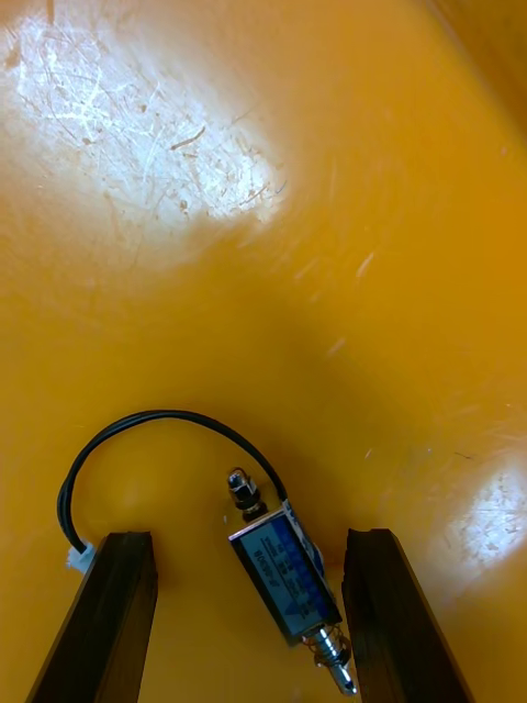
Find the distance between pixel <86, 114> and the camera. 89 millimetres.
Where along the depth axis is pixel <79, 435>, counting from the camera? 99 millimetres.
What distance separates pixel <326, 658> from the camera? 99 millimetres.
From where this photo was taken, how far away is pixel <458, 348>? 103 millimetres.
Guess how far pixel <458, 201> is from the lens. 98 millimetres.
